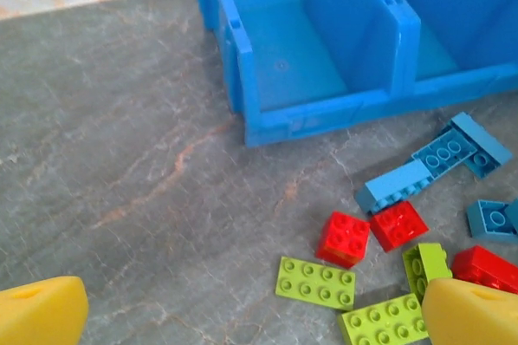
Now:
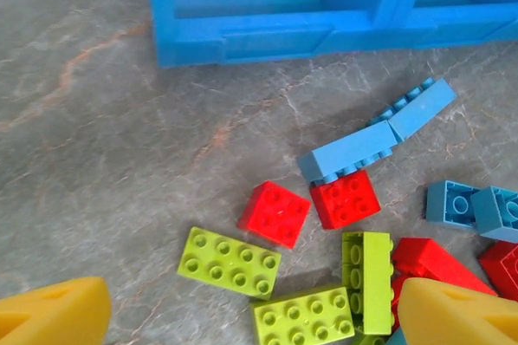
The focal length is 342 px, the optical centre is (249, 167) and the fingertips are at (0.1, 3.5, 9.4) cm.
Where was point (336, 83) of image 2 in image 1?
[370, 143]
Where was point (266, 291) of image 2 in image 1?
[348, 302]
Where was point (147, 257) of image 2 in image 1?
[250, 284]
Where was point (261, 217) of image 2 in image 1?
[334, 237]
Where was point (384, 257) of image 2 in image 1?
[440, 262]
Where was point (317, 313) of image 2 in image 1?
[395, 315]
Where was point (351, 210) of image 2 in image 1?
[404, 230]
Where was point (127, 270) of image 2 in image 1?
[236, 296]
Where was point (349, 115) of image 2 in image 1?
[386, 164]
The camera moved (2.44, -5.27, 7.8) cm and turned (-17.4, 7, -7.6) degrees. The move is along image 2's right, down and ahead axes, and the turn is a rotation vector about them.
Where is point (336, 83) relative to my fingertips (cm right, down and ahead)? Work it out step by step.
Same point in image 1: (370, 143)
Lens distortion: small
Corrected for the turn = (370, 143) rotated by (17.4, -7, 7.6) degrees = (340, 51)
Disparity in y = 51 - 83 = -32 px
Pixels from centre = 51 - 167 = -116 px
Depth = (focal length · move down - pixels from centre · move ahead) / disparity = (342 · (-5.27) - (-116) · 7.8) / (-32) = (-1802.34 - (-904.8)) / (-32) = -897.54 / (-32) = 28.0 cm
Right of the camera = (x - centre x) · depth / focal length = (336 - 249) · 28.0 / 342 = 7.1 cm
Down from the camera = (y - centre y) · depth / focal length = (83 - 167) · 28.0 / 342 = -6.9 cm
From the fingertips = (right, down, depth) - fingertips = (7.1, -6.9, 28.0) - (0.1, 3.5, 9.4) = (7.0, -10.4, 18.6) cm
Would closing now pinch that exact spot? no
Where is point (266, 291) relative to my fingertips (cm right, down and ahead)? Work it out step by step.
Same point in image 1: (348, 302)
Lens distortion: small
Corrected for the turn = (348, 302) rotated by (17.4, -7, 7.6) degrees = (288, 198)
Disparity in y = 198 - 291 = -93 px
Pixels from centre = 198 - 167 = 31 px
Depth = (focal length · move down - pixels from centre · move ahead) / disparity = (342 · (-5.27) - 31 · 7.8) / (-93) = (-1802.34 - 241.8) / (-93) = -2044.14 / (-93) = 22.0 cm
Right of the camera = (x - centre x) · depth / focal length = (266 - 249) · 22.0 / 342 = 1.1 cm
Down from the camera = (y - centre y) · depth / focal length = (291 - 167) · 22.0 / 342 = 8.0 cm
From the fingertips = (right, down, depth) - fingertips = (1.1, 8.0, 22.0) - (0.1, 3.5, 9.4) = (1.0, 4.5, 12.6) cm
Would closing now pinch that exact spot? no
